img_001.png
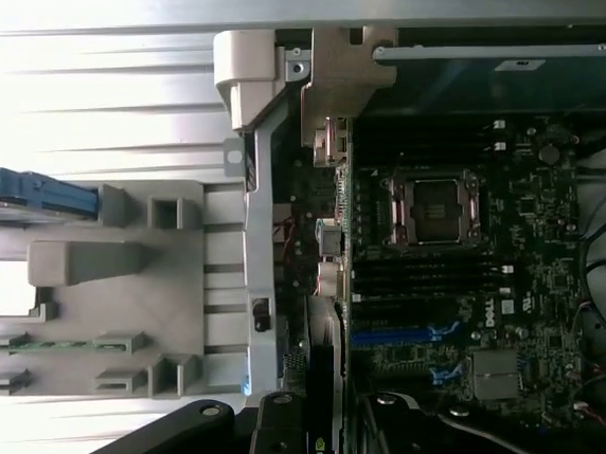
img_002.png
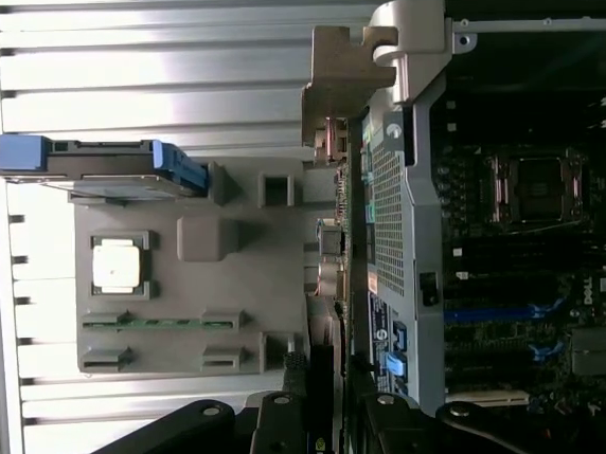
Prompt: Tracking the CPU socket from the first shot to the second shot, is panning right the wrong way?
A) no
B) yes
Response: A) no

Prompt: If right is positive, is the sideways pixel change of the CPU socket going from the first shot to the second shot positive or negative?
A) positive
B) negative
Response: A) positive

